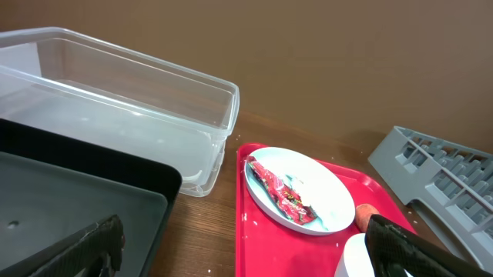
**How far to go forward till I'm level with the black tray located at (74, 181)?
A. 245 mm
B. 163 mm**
B

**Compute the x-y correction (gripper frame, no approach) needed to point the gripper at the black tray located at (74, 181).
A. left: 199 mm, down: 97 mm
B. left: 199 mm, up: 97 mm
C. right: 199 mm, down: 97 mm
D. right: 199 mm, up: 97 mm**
A

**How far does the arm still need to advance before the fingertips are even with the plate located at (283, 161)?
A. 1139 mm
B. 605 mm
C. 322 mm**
C

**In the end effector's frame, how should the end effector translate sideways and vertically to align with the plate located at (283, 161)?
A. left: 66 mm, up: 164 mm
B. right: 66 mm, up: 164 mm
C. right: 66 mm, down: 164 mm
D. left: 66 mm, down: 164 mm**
C

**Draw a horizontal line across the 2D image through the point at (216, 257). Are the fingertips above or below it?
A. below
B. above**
B

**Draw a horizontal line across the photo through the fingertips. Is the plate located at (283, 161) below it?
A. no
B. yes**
A

